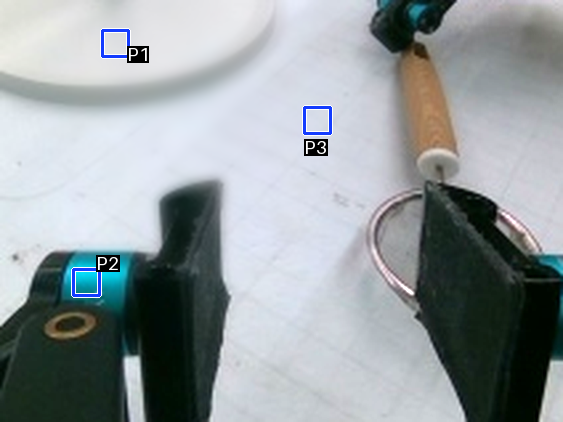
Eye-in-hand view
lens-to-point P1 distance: 33.3 cm
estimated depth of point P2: 7.8 cm
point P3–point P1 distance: 12.8 cm
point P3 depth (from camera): 31.4 cm
